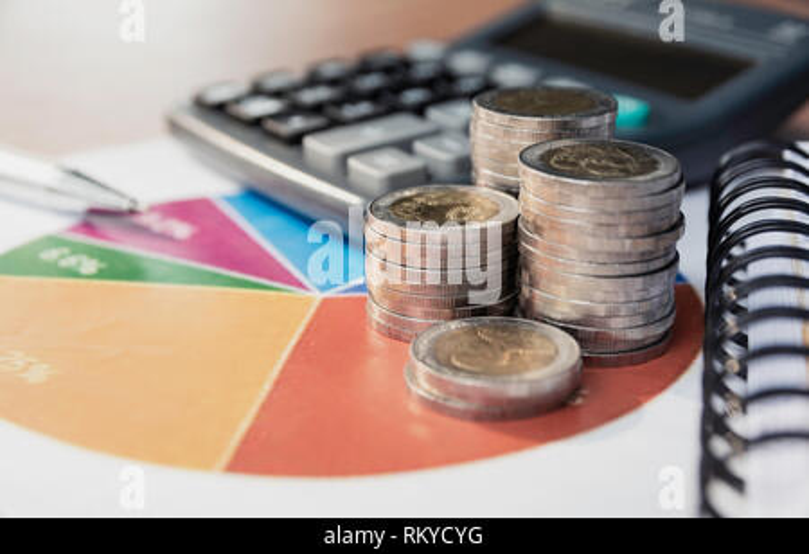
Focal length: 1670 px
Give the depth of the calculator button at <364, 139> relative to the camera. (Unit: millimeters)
327
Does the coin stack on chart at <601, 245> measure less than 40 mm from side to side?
Yes.
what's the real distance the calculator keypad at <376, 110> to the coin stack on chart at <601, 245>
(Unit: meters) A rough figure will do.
0.10
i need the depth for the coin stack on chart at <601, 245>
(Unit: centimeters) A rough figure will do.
26
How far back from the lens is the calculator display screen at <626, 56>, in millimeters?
372
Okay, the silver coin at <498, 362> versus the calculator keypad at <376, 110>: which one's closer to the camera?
silver coin
